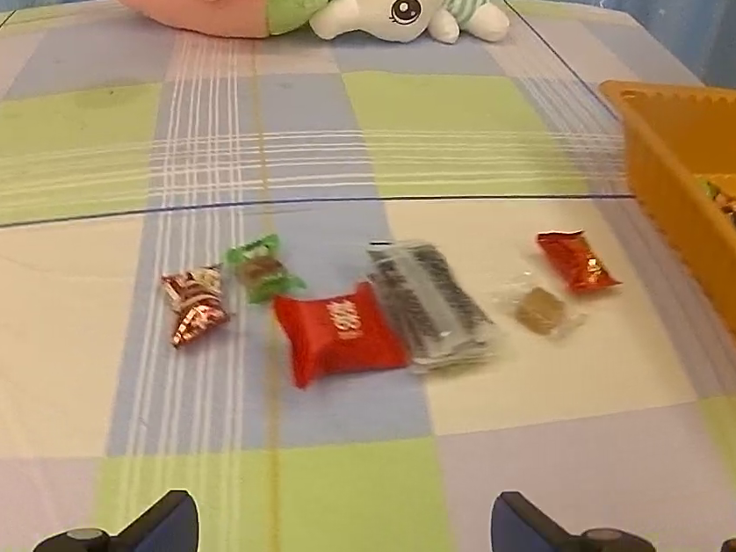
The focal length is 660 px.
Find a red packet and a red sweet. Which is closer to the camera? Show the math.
Red packet: at (566, 249), depth ~ 36.3 cm
Red sweet: at (342, 332), depth ~ 30.1 cm
Comparison: 30.1 < 36.3
Closer to the camera: red sweet
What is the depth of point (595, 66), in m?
0.576
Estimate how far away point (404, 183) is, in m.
0.420
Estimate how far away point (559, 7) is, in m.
0.691
